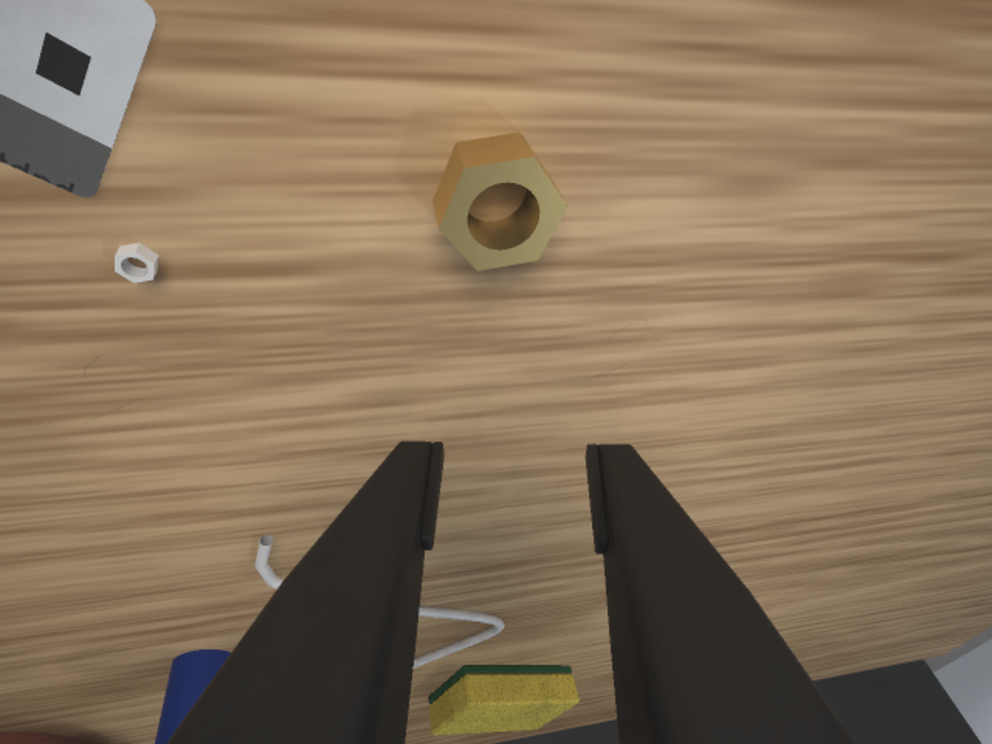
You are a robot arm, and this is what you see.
(1) What is the projected distance from the fingertips to the nut at (506, 233) along the approach direction?
Solution: 0.088 m
(2) Would you need to slide right to line up with the nut at (132, 270)?
Solution: nope
(3) Quick check: fingertips to the sponge, along the approach axis, how far?
Solution: 0.073 m
